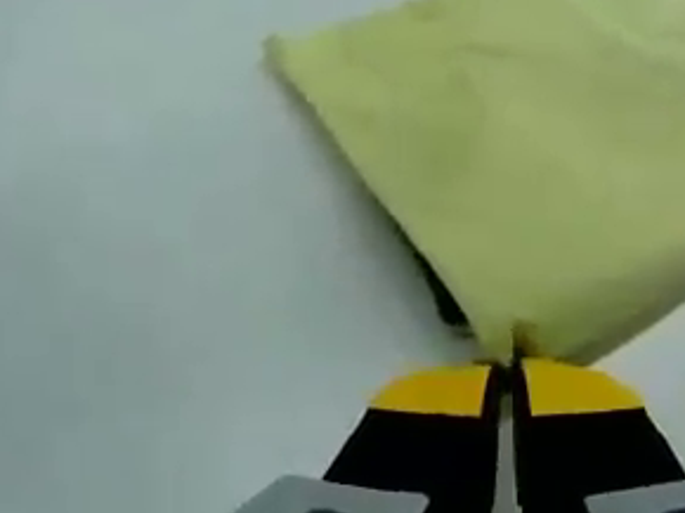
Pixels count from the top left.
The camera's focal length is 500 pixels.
Question: Estimate the distance from the camera to the spot at pixel (473, 171). Give it in cm.
Answer: 16.3

Question: Is it the spot at pixel (277, 419) or the spot at pixel (381, 109) that's closer to the camera?
Answer: spot at pixel (277, 419)

Question: Looking at this photo, what's the depth of the spot at pixel (468, 377), in cm?
Answer: 10.4

Question: What distance separates the spot at pixel (109, 320) from the camera, in cm?
Answer: 16.0

Question: Please compute the straight-line distance between the spot at pixel (629, 171) and the spot at pixel (109, 320). Give it in cm.
Answer: 18.8

Question: Roughly how far is the spot at pixel (381, 109) from the spot at pixel (277, 419) in the actual scene, in cm?
Answer: 12.4

